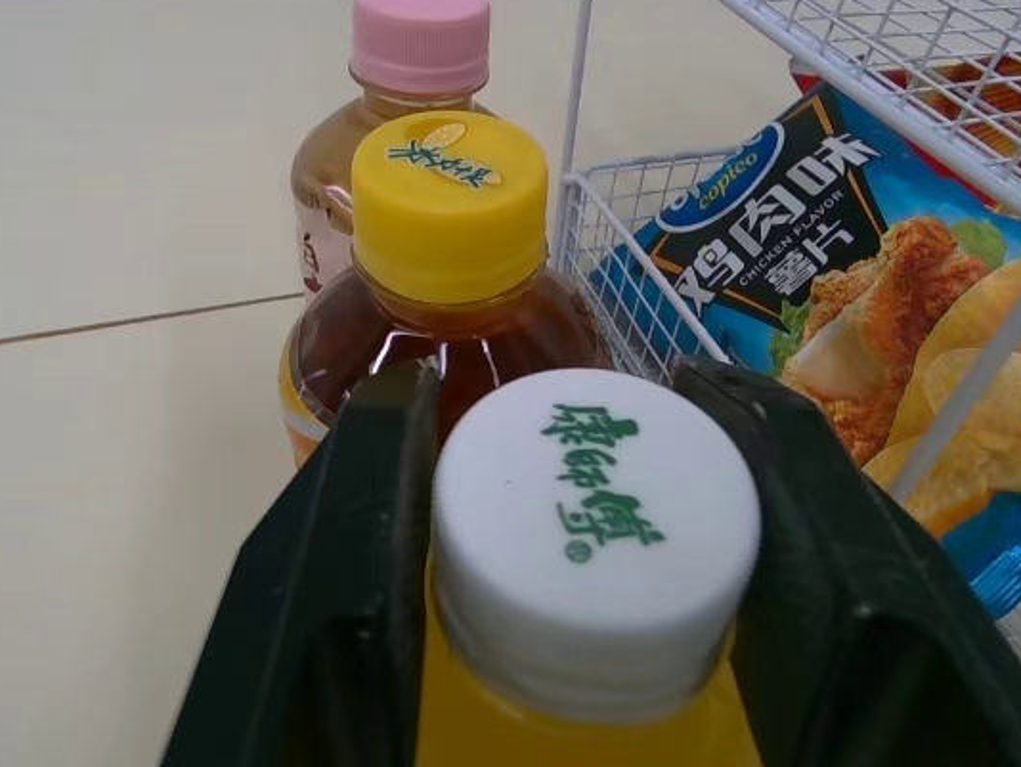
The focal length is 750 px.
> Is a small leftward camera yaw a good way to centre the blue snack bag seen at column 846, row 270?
No.
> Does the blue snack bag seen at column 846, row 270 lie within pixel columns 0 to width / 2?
No.
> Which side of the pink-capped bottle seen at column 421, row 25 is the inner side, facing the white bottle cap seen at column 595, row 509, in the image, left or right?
Right.
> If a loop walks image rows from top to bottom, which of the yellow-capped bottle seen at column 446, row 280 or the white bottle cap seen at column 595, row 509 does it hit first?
The yellow-capped bottle.
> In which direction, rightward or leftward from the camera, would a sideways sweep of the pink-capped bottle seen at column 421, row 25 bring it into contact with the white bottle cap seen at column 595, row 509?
Rightward.
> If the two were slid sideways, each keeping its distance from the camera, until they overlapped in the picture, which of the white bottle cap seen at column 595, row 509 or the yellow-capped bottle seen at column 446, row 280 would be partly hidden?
The yellow-capped bottle.
